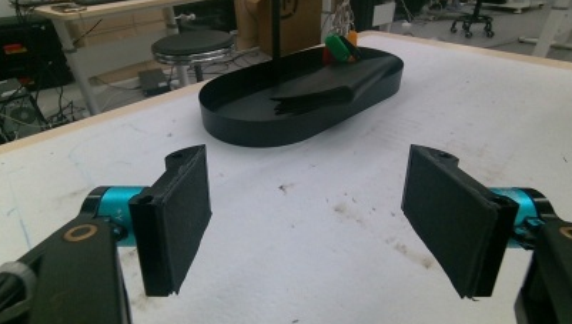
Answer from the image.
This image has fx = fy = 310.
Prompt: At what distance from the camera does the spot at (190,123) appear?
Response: Around 0.361 m.

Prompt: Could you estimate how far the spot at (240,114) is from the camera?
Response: Around 0.374 m.

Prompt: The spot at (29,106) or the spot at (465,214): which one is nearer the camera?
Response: The spot at (465,214).

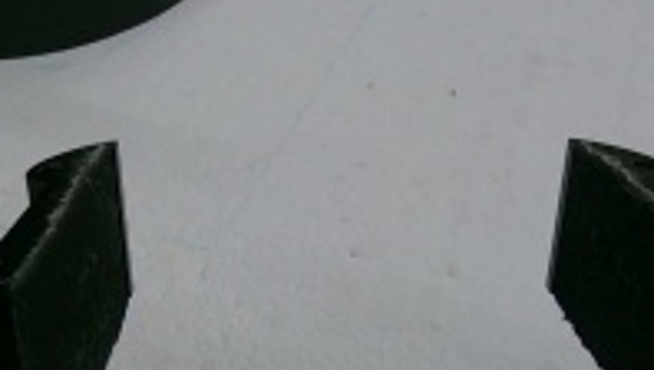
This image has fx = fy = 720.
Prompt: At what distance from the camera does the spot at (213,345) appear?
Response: Around 0.159 m.

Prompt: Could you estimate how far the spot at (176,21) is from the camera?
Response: Around 0.260 m.

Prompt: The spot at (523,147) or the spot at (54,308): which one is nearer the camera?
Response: The spot at (54,308).

